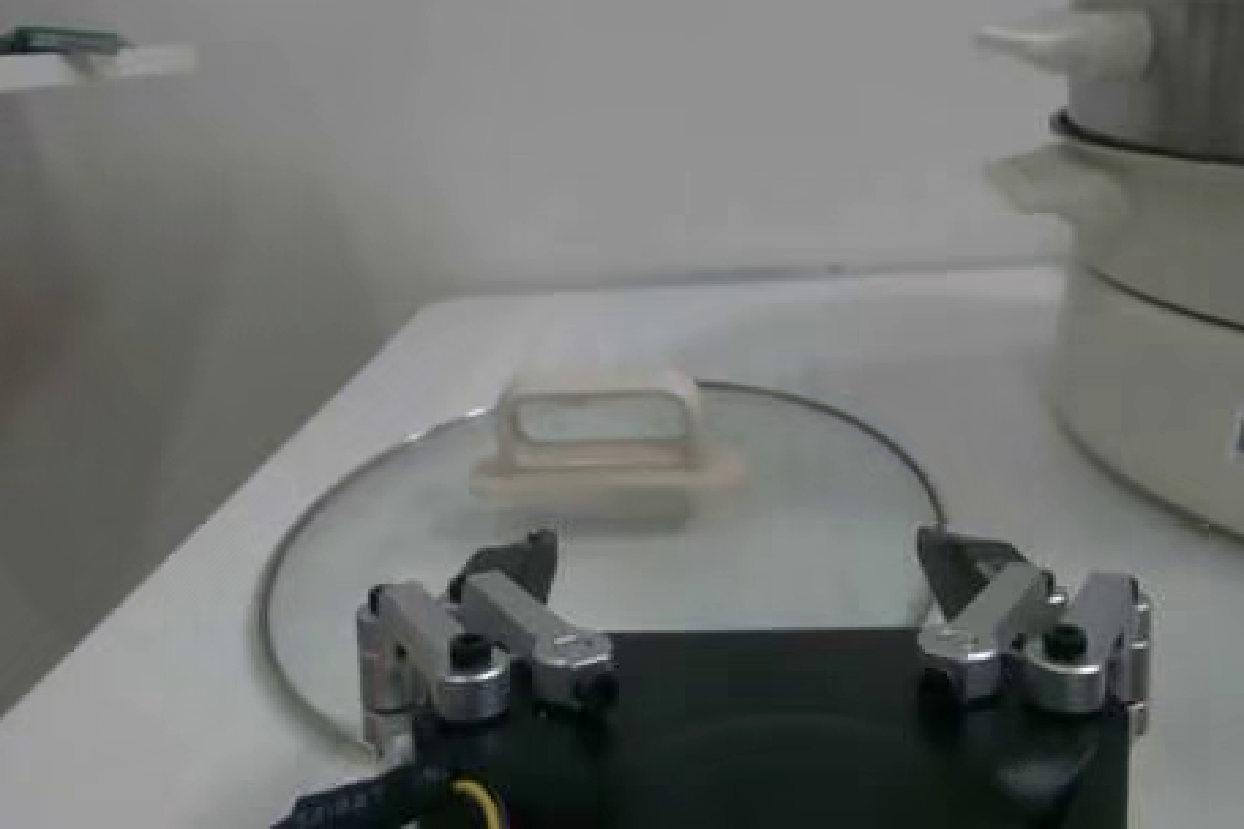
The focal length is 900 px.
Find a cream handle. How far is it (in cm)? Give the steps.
Position in the image: (1076, 42)
Endpoints: (978, 44), (1149, 44)
Size in the image = 1149 - 978 = 171 px
Real size ≈ 7.1 cm
Distance from the camera = focal length * real size / size in the image = 900 * 7.1 / 171 = 37.4 cm
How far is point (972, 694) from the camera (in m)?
0.15
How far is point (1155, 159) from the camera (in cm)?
32.5
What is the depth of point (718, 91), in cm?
67.9
